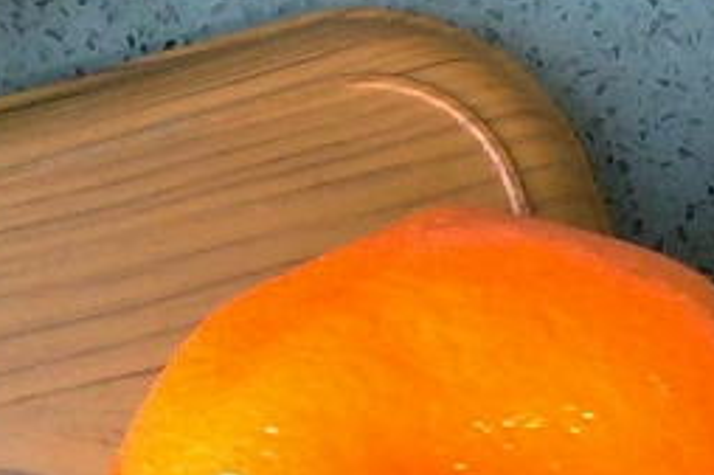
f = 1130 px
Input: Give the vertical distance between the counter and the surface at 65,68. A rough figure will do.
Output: 0 centimeters
